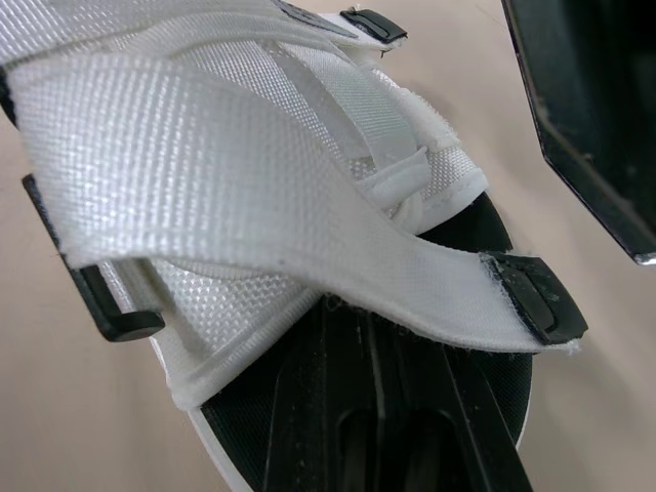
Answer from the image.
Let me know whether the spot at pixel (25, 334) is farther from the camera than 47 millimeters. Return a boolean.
True

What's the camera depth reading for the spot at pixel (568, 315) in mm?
81 millimeters.

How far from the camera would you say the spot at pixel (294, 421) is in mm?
54 millimeters.

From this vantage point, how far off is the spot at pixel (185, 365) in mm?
72 millimeters.

